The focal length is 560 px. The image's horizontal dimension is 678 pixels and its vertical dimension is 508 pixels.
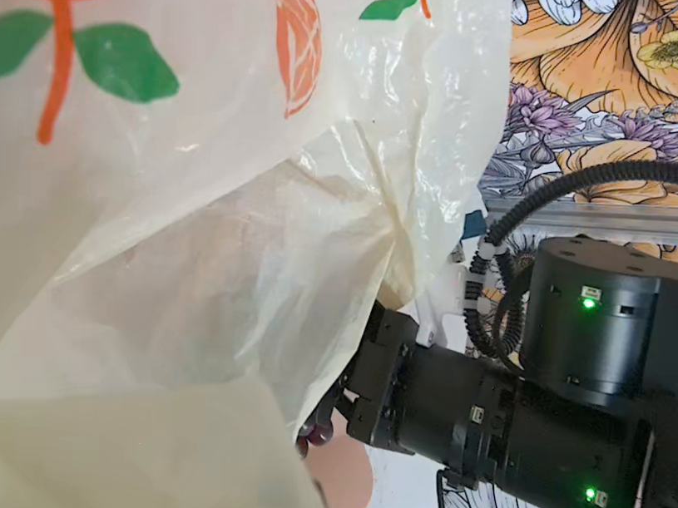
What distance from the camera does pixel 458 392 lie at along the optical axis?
0.305 meters

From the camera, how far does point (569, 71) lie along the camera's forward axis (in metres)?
0.666

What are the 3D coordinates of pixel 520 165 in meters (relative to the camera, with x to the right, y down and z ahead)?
(0.270, -0.131, 0.873)

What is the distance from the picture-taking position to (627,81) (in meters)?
0.663

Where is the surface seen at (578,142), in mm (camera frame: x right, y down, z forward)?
(322, -146, 786)

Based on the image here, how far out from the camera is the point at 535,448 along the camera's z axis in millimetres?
287

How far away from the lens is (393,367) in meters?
0.305

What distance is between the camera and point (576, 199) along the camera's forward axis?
3.065ft

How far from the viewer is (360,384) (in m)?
0.303

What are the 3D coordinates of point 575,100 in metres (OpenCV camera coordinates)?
(0.289, -0.182, 0.711)

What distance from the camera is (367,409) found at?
30.0 cm

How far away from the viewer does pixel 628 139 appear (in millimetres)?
756
